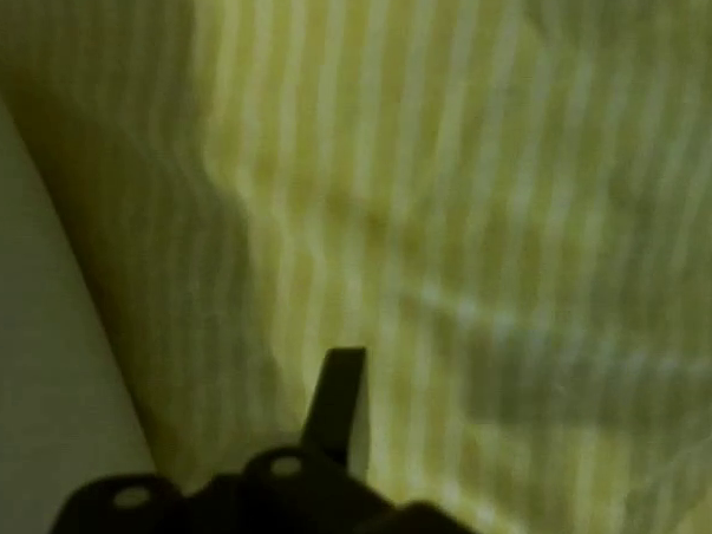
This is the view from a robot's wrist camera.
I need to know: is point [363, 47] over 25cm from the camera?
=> No
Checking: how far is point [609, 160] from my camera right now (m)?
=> 0.171m
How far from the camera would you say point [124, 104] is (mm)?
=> 191mm
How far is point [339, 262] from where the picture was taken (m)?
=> 0.178m
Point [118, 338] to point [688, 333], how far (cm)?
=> 13.2cm
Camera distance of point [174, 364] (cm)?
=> 20.5cm
